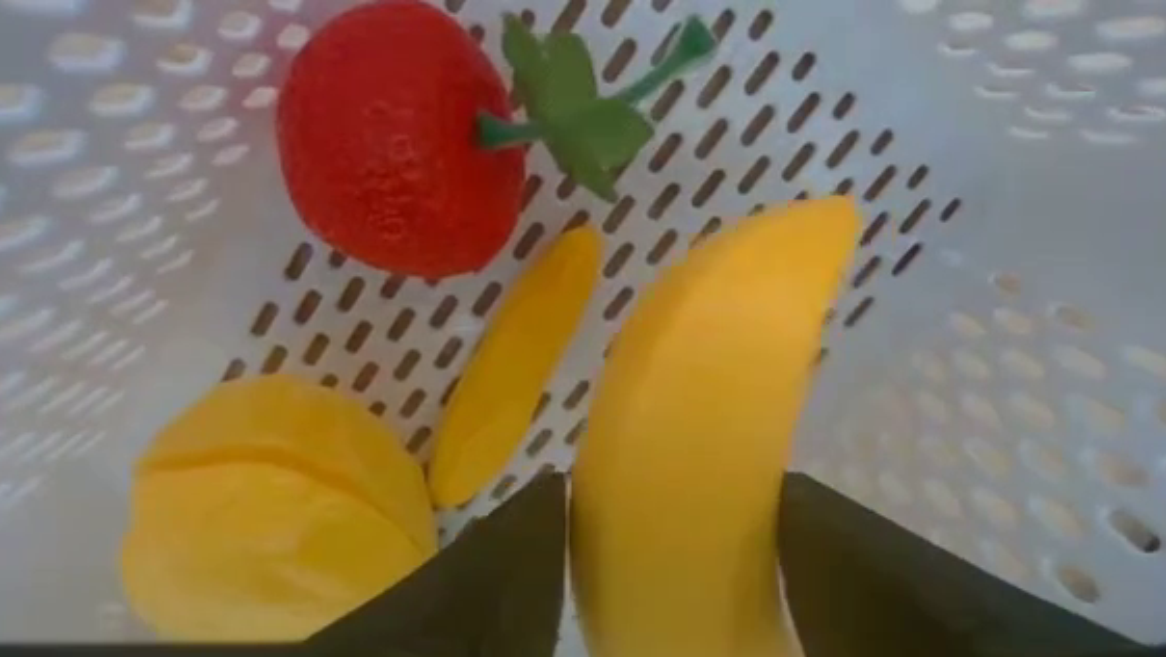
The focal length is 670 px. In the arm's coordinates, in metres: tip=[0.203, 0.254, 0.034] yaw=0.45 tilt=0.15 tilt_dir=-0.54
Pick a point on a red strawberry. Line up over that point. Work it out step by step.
Red strawberry: at (406, 136)
Going straight down, the gripper lands at: (681, 490)
Offset right in the picture ≈ -0.041 m
Offset up in the picture ≈ 0.052 m
Picture right, in the arm's axes = (cos(yaw), sin(yaw)) = (cos(0.45), sin(0.45)) = (0.900, 0.435)
Picture up, in the arm's axes = (-sin(yaw), cos(yaw)) = (-0.435, 0.900)
Move = offset right × picture right + offset up × picture up = -0.041 × (0.900, 0.435) + 0.052 × (-0.435, 0.900) = (-0.060, 0.029) m
Target = tip + move = (0.203, 0.254) + (-0.060, 0.029) = (0.143, 0.283) m
Distance to move = √((-0.060)² + 0.029²) = 0.067 m
Already lined up (within 0.02 m)? 0.067 ≥ 0.02, so no
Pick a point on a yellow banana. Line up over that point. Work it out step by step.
Yellow banana: at (697, 458)
Going straight down, the gripper lands at: (681, 490)
Offset right in the picture ≈ 0.000 m
Offset up in the picture ≈ 0.013 m
Picture right, in the arm's axes = (cos(yaw), sin(yaw)) = (cos(0.45), sin(0.45)) = (0.900, 0.435)
Picture up, in the arm's axes = (-sin(yaw), cos(yaw)) = (-0.435, 0.900)
Move = offset right × picture right + offset up × picture up = 0.000 × (0.900, 0.435) + 0.013 × (-0.435, 0.900) = (-0.006, 0.012) m
Target = tip + move = (0.203, 0.254) + (-0.006, 0.012) = (0.197, 0.266) m
Distance to move = √((-0.006)² + 0.012²) = 0.013 m
Already lined up (within 0.02 m)? 0.013 < 0.02, so yes
